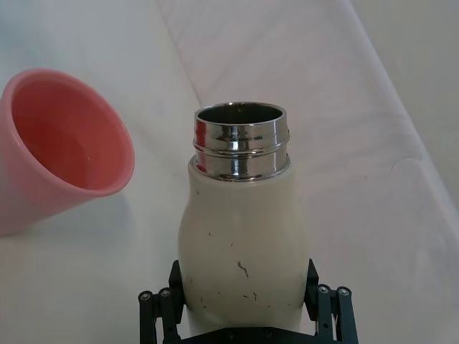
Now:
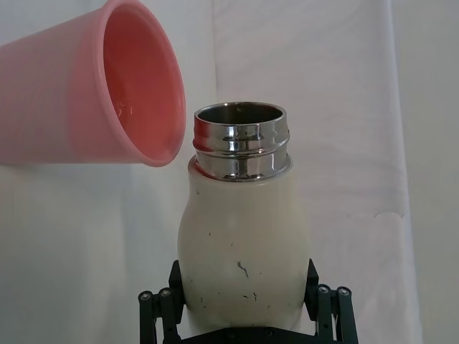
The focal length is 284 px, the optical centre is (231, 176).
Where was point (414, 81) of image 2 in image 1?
[386, 23]
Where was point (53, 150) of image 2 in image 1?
[27, 213]
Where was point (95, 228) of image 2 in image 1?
[108, 267]
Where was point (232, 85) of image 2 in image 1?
[213, 97]
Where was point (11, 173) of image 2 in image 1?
[15, 242]
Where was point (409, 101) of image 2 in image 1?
[389, 44]
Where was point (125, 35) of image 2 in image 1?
[56, 100]
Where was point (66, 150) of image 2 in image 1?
[35, 210]
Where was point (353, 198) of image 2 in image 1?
[363, 159]
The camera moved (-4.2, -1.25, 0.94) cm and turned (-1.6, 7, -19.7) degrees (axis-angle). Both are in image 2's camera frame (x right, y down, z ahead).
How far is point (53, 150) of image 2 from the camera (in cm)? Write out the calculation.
Match in image 1: (27, 213)
Lens distortion: small
Without the rotation = (27, 213) rotated by (1.6, -7, 19.7) degrees = (-30, 124)
Parallax in x = -30 − 53 = -83 px
Pixels from centre = -30 − 231 = -261 px
Depth = (focal length × move right − pixels from centre × move ahead) / parallax = (284 × (-4.2) − (-261) × 0.94) / (-83) = (-1192.8 − (-245.34)) / (-83) = -947.46 / (-83) = 11.4 cm
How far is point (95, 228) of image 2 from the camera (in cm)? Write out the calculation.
Match in image 1: (108, 267)
Lens distortion: small
Without the rotation = (108, 267) rotated by (1.6, -7, 19.7) degrees = (42, 209)
Parallax in x = 42 − 95 = -53 px
Pixels from centre = 42 − 231 = -189 px
Depth = (focal length × move right − pixels from centre × move ahead) / parallax = (284 × (-4.2) − (-189) × 0.94) / (-53) = (-1192.8 − (-177.66)) / (-53) = -1015.14 / (-53) = 19.2 cm
